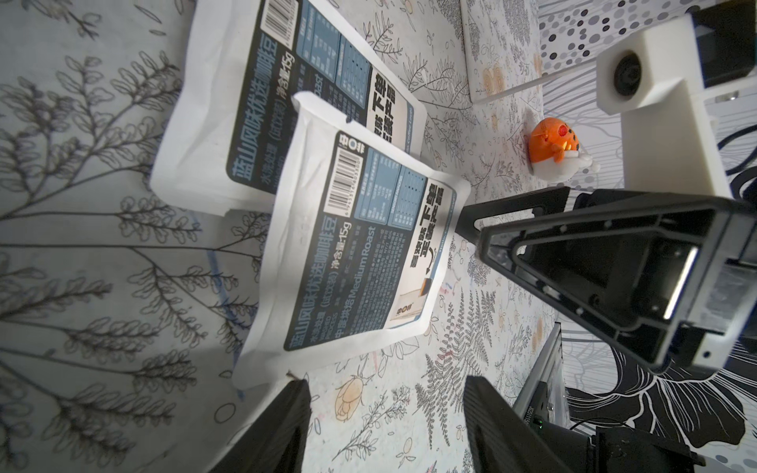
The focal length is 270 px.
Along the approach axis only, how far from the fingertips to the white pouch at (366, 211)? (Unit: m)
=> 0.037
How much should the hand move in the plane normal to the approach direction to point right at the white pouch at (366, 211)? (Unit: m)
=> left: 0.006, up: 0.049
